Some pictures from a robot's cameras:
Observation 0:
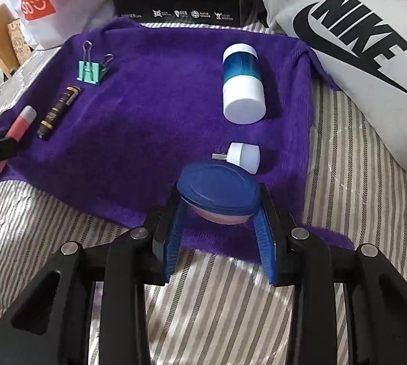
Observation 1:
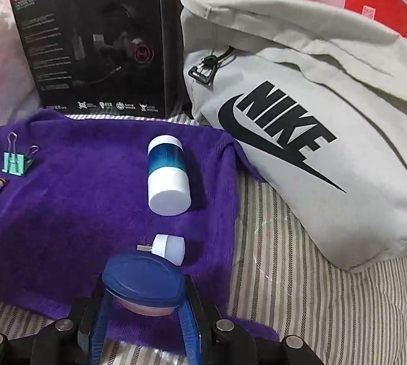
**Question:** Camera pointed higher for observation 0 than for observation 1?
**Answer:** no

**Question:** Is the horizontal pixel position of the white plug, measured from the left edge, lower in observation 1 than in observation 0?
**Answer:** yes

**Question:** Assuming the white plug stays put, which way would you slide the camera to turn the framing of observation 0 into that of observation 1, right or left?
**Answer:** right

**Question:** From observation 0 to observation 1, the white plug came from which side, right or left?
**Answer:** right

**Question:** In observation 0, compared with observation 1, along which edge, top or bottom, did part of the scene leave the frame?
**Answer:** top

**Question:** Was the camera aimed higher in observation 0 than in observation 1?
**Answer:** no

